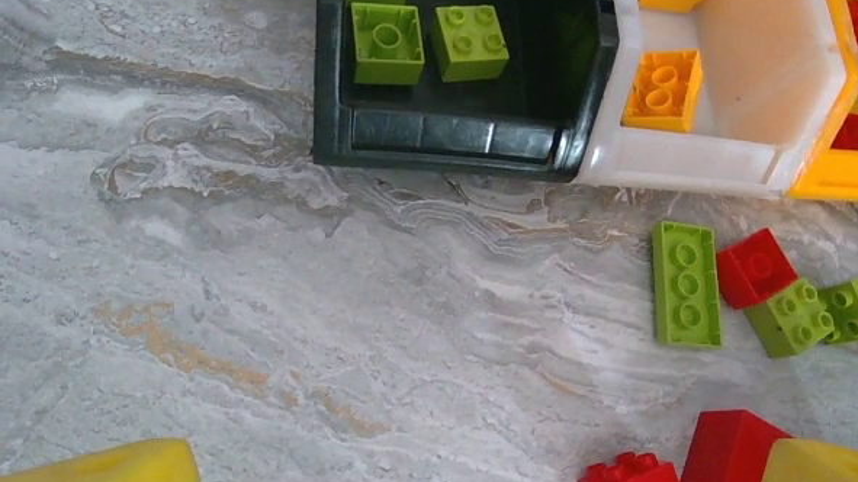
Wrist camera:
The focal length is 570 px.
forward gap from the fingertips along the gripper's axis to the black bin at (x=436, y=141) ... 17 cm
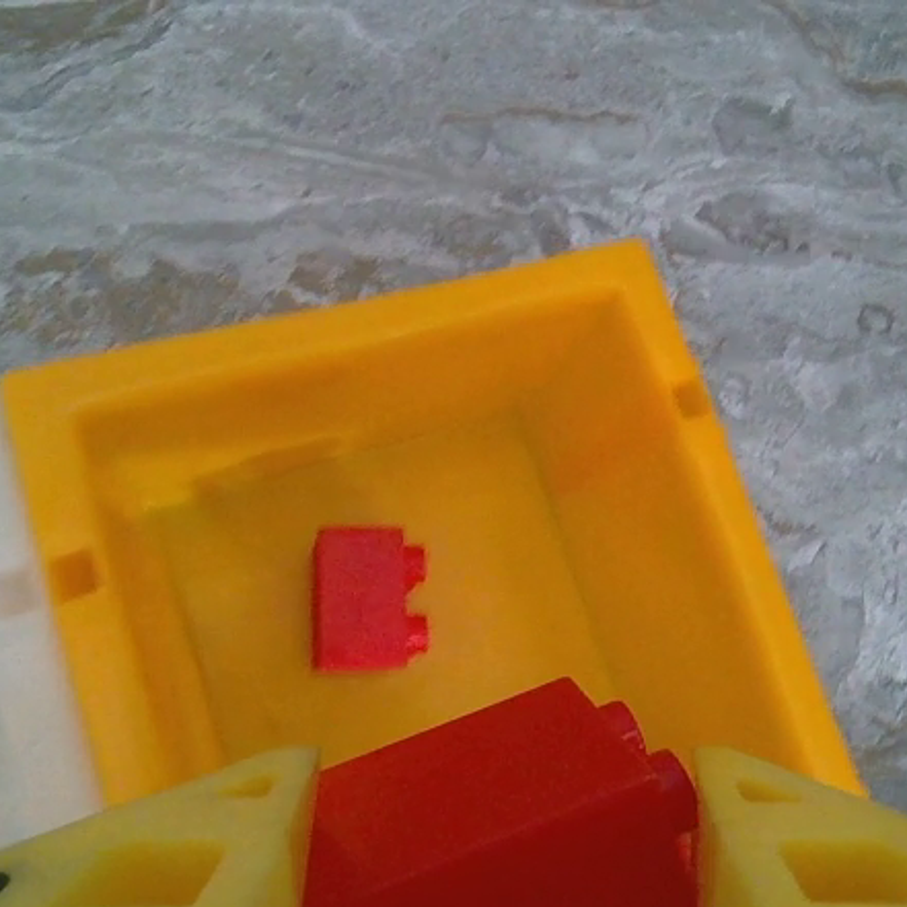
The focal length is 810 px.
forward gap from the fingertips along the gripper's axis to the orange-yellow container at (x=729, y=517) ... 7 cm
